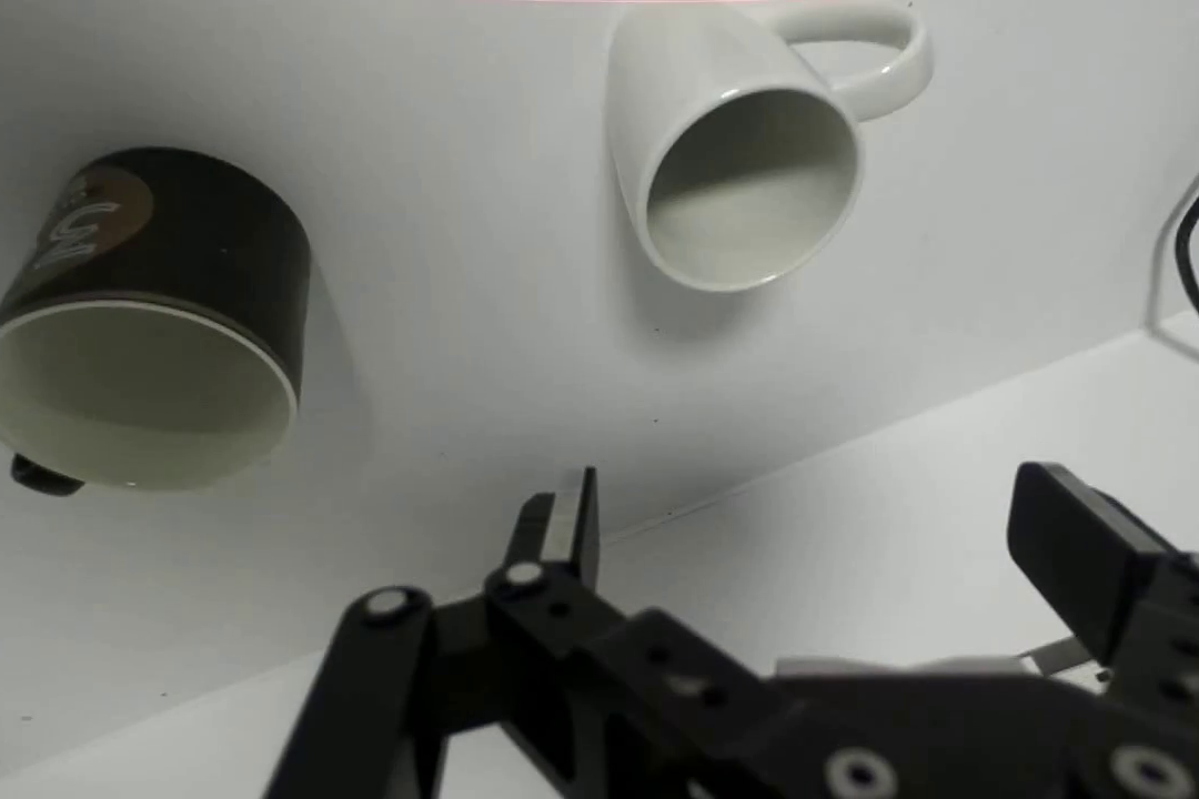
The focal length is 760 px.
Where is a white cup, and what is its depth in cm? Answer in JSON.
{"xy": [673, 111], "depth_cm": 20.9}
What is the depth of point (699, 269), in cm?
25.1
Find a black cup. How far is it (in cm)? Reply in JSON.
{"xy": [208, 244], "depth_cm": 24.9}
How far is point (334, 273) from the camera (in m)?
0.33
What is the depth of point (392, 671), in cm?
9.2
